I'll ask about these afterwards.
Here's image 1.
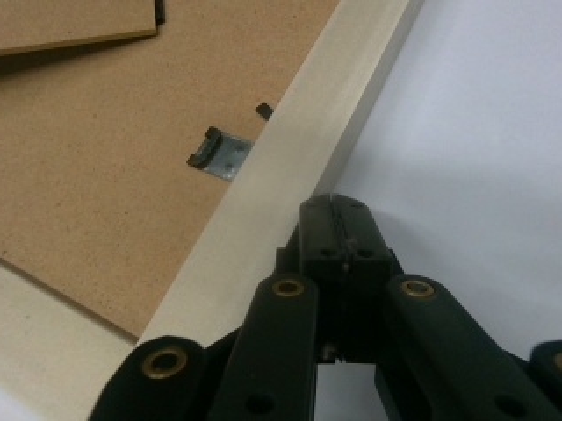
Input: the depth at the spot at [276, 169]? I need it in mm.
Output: The depth is 118 mm.
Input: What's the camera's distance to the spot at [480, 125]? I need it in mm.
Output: The spot at [480, 125] sits about 134 mm away.
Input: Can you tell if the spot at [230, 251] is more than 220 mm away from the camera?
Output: no
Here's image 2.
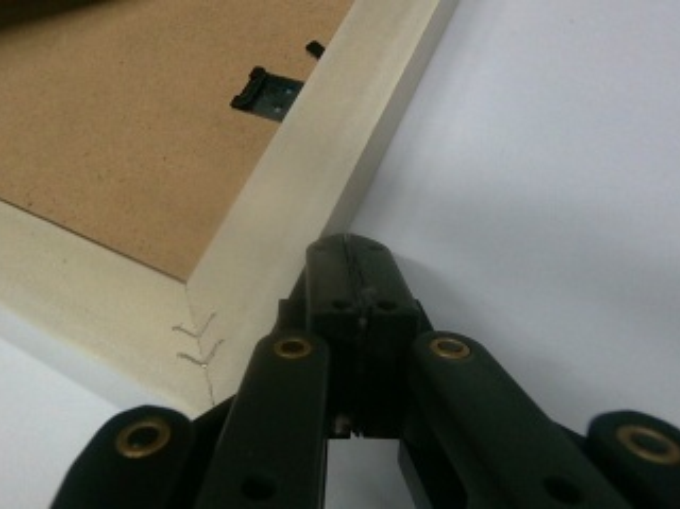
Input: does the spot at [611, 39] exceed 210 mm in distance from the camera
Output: no
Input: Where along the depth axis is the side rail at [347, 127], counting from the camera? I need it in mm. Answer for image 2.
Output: Somewhere near 114 mm.
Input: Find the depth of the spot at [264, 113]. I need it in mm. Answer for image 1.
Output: Somewhere near 151 mm.
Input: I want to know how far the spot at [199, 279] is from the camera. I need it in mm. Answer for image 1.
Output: Looks like 103 mm.
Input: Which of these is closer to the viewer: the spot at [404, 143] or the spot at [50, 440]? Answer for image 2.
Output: The nearer one is the spot at [50, 440].
